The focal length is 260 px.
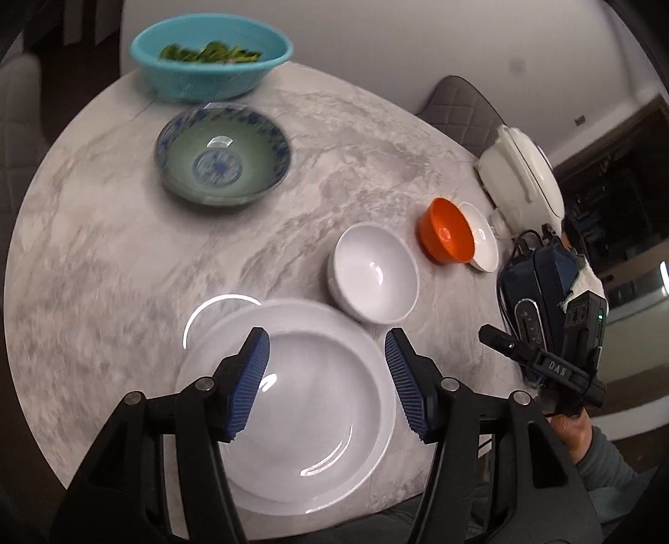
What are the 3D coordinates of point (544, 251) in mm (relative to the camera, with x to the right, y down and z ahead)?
(456, -43, 397)

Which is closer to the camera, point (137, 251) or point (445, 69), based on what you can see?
point (137, 251)

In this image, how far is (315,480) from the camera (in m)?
0.202

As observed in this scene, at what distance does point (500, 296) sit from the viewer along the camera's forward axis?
470 millimetres

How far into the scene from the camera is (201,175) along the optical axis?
0.853ft

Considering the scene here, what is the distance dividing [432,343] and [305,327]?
20.7 cm

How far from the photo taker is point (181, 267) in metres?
0.232

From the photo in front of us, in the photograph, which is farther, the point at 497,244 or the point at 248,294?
the point at 497,244

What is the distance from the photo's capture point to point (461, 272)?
43.2 cm

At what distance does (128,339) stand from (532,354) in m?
0.375

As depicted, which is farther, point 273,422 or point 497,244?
point 497,244

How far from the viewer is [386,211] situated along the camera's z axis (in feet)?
1.260

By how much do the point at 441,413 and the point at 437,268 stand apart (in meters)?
0.370

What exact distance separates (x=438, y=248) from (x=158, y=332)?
377 mm

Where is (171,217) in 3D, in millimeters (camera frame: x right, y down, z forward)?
(-170, -59, 239)

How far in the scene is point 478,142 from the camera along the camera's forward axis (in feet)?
2.698

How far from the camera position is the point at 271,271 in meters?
0.275

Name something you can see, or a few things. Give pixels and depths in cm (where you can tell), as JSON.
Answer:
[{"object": "teal bowl", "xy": [211, 59]}, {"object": "white lidded pot", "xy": [523, 176], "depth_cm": 45.5}, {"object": "blue-patterned bowl", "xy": [224, 157], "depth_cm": 27.9}, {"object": "small white dish", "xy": [485, 243], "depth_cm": 51.4}, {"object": "white bowl", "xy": [374, 278], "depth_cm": 33.4}, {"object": "marble table", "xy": [126, 260], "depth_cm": 20.5}]
